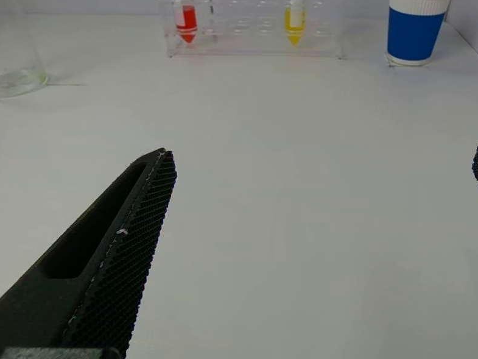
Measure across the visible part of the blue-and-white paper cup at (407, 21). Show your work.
Real size ≈ 6.3 cm
Opposite edges: (388, 21), (441, 23)
Size in the image = √((441 − 388)² + (23 − 21)²) = 53 px
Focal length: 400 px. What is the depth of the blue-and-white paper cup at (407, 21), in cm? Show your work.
Depth = focal length × real size ÷ size in the image = 400 × 6.3 ÷ 53 = 47.5 cm
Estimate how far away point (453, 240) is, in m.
0.281
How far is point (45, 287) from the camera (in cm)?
7.3
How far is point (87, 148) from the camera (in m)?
0.365
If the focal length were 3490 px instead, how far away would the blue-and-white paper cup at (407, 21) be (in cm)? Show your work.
Depth = focal length × real size ÷ size in the image = 3490 × 6.3 ÷ 53 = 414.8 cm
